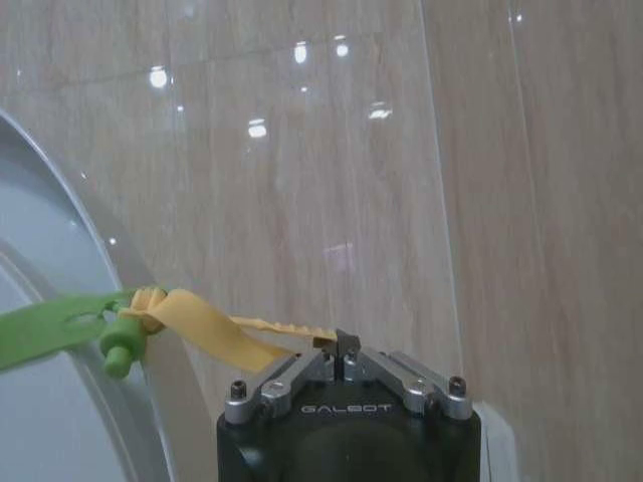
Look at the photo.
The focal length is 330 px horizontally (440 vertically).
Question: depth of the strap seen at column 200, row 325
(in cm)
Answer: Approx. 17.2 cm.

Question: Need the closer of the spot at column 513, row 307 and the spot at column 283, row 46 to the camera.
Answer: The spot at column 513, row 307.

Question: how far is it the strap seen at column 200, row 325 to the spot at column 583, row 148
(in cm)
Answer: Approx. 33.5 cm.

